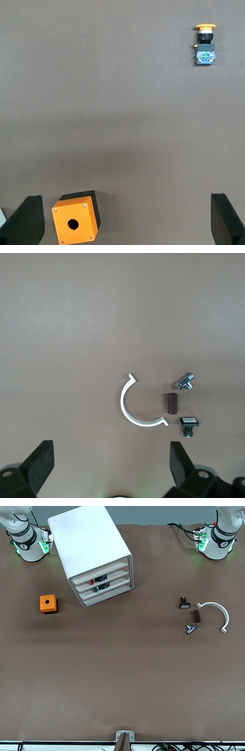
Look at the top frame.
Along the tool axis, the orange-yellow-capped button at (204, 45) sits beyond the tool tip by 39.3 centimetres.
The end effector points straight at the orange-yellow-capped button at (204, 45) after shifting 12.7 centimetres right and 11.0 centimetres up.
